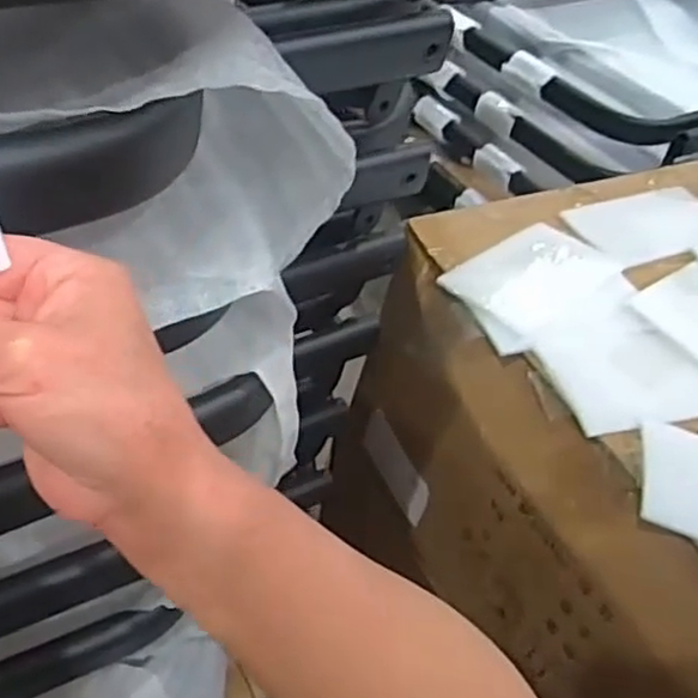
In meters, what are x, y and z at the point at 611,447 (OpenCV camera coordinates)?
(0.168, 0.066, 0.555)

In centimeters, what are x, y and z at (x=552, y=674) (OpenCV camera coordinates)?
(14.9, 25.0, 63.0)

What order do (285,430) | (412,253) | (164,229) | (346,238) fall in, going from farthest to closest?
(412,253) → (346,238) → (285,430) → (164,229)

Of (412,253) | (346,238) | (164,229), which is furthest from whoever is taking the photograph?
(412,253)

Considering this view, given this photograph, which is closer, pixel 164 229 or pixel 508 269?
pixel 164 229

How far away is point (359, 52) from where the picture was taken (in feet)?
1.538

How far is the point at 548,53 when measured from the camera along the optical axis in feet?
5.218

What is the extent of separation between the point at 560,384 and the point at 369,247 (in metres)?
0.165

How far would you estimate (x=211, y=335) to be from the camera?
0.400 m

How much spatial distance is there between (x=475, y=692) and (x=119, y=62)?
28.3cm

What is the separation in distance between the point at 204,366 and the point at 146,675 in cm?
22.3

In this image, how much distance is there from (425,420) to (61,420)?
1.634ft

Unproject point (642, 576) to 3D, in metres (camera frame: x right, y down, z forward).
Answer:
(0.177, 0.143, 0.525)

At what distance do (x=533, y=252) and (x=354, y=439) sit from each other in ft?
0.997

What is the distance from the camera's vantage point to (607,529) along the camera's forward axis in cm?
54.1

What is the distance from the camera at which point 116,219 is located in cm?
34.3

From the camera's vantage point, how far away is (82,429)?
21.4 cm

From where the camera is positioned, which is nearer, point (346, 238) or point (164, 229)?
point (164, 229)

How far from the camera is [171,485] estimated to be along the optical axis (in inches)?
8.69

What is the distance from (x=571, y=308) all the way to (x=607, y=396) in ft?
0.280

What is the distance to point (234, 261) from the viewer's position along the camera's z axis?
347 millimetres

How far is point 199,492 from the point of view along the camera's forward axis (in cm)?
22.6
